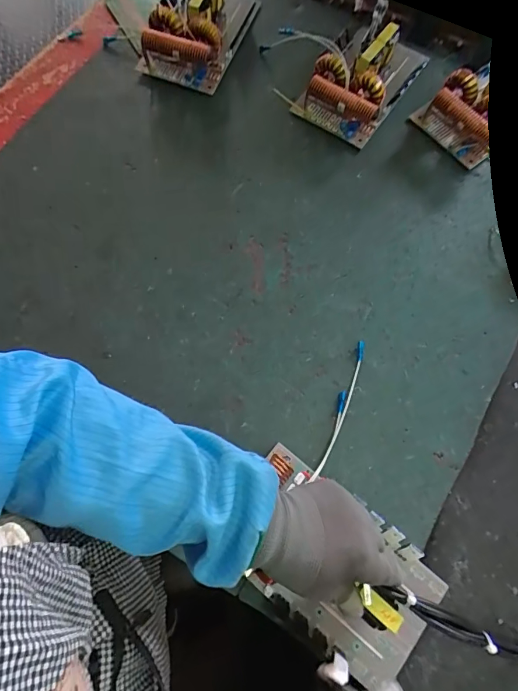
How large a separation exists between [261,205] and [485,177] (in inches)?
13.53

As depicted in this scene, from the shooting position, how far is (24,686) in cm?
17.1

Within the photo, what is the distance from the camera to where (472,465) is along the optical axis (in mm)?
473

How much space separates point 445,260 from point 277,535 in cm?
43.0

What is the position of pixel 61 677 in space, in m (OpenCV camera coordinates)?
(-0.092, 0.154, 0.192)

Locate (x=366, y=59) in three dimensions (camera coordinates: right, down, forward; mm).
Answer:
(160, -424, 618)

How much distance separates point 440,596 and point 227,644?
838 mm

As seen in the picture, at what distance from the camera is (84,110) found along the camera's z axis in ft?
1.874

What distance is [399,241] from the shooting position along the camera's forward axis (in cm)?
56.1

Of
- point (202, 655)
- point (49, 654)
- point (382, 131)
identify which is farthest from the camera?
point (202, 655)

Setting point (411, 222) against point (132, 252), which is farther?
point (411, 222)

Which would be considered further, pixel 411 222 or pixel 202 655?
pixel 202 655

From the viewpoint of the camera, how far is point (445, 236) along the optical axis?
22.72 inches

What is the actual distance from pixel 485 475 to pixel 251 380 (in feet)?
0.939

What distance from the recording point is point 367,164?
0.602 metres

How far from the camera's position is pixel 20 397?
0.787ft

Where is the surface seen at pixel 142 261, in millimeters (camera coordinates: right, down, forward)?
(-145, -104, 515)

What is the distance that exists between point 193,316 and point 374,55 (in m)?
0.488

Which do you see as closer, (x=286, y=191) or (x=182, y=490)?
(x=182, y=490)

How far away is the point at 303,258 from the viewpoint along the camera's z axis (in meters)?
0.541

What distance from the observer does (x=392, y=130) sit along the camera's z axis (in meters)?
0.636

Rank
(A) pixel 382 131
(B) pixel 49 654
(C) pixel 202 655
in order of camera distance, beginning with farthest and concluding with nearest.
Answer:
(C) pixel 202 655
(A) pixel 382 131
(B) pixel 49 654

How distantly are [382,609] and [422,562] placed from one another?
0.288 feet
